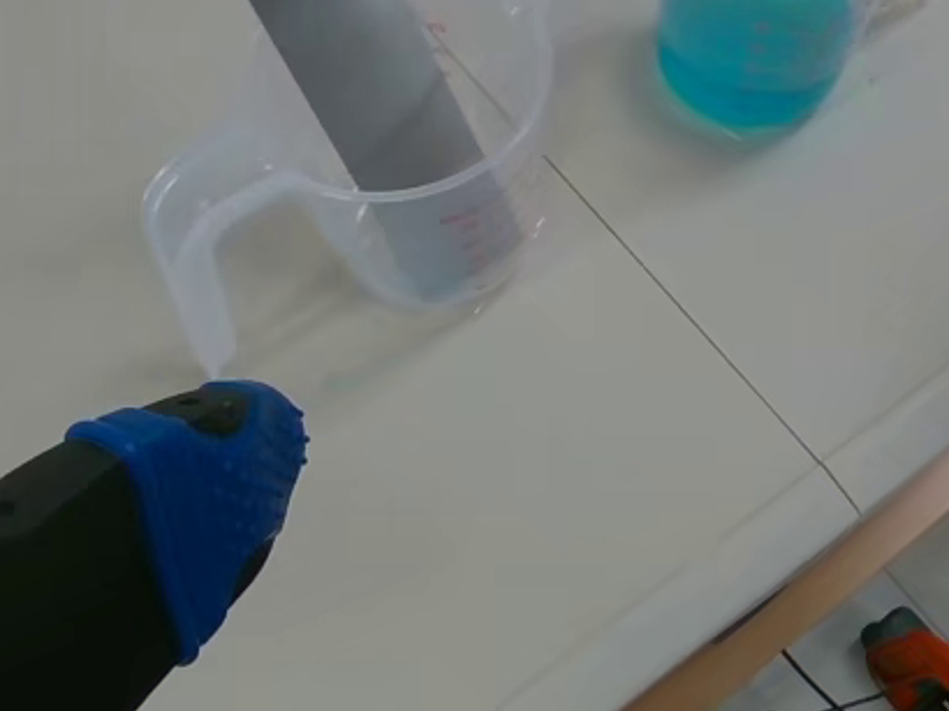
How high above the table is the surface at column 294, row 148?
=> 4.4 cm
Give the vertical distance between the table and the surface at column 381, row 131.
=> 4.6 cm
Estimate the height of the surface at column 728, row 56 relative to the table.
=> 3.5 cm
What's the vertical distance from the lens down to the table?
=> 28.6 cm
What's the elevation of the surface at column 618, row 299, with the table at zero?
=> 0.0 cm
